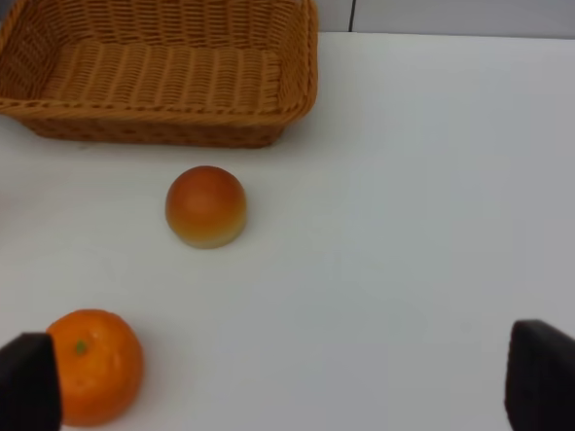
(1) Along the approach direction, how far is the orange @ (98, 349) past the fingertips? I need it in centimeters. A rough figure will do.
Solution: 19 centimeters
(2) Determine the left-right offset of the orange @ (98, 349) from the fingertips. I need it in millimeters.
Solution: 101 millimeters left
